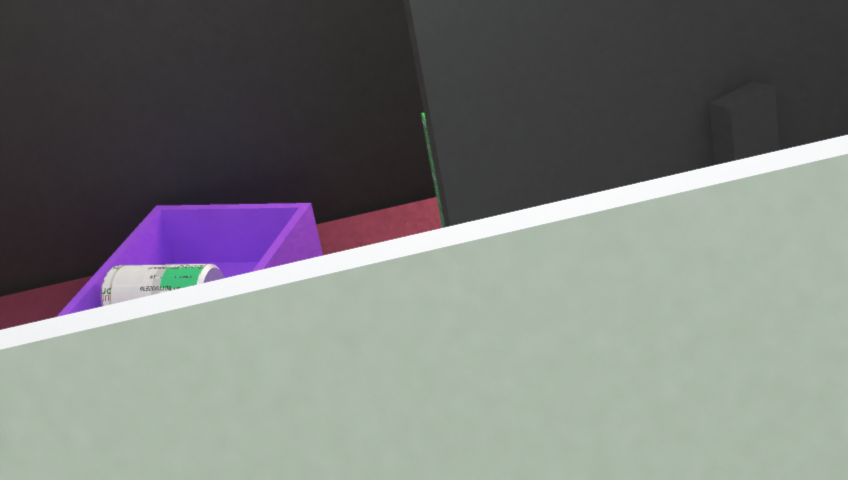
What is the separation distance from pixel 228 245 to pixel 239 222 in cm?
3.8

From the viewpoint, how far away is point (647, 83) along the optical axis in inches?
50.82

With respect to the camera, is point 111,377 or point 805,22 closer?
point 111,377

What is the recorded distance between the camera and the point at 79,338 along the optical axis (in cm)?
75.8

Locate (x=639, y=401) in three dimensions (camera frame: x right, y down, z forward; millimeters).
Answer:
(116, 87, 830)

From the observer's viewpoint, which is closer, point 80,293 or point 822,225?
point 822,225

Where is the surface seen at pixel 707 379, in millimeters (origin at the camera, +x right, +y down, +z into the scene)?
(152, 75, 831)

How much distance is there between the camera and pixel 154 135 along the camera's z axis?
1.821m

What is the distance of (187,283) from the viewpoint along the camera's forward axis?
162.5cm

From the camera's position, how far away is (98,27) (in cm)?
175.3

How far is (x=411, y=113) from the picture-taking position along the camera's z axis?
6.113 ft

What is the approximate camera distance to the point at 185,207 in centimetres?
182.4

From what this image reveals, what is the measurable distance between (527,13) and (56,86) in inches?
30.26

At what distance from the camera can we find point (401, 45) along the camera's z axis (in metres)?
1.823

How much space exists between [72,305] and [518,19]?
688mm

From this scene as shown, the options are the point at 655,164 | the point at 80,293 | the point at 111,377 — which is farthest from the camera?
the point at 80,293

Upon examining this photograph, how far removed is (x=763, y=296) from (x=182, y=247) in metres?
1.136

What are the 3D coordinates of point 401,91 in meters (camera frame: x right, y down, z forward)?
(-0.027, -0.177, 1.849)

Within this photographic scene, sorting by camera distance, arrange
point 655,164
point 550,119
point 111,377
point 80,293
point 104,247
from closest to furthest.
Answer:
point 111,377 < point 550,119 < point 655,164 < point 80,293 < point 104,247

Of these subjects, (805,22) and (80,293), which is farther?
(80,293)

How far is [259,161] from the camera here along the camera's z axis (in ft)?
6.095

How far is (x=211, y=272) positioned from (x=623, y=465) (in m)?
0.868

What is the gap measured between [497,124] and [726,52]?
251 millimetres
